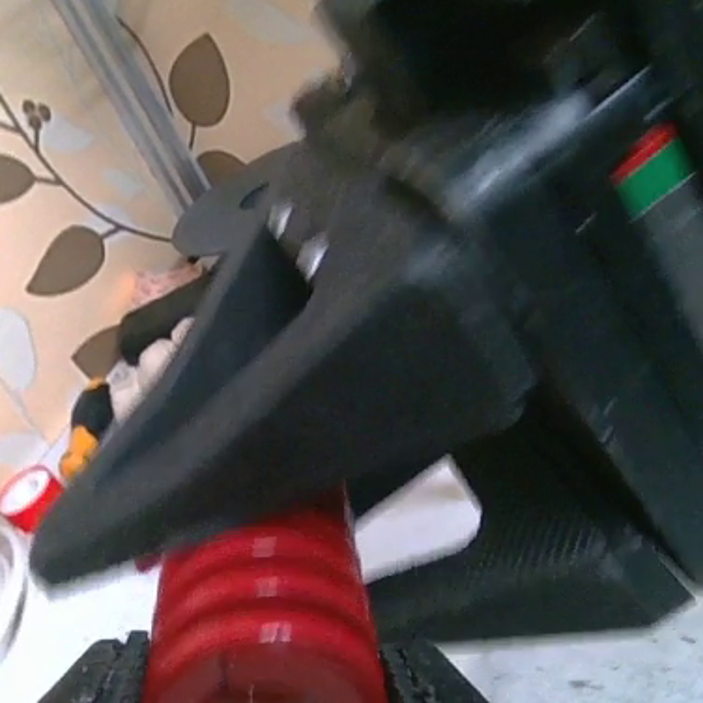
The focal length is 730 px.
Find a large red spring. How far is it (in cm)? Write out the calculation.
Position in the image: (264, 698)
Edges: (144, 688), (375, 634)
Apparent span = sqrt((375 - 144)^2 + (688 - 634)^2) = 237 px
Actual span: about 2.9 cm
Distance from the camera = focal length * actual span / apparent span = 730 * 2.9 / 237 = 8.9 cm
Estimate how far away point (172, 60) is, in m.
0.742
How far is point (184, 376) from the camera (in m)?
0.108
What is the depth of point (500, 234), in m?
0.072
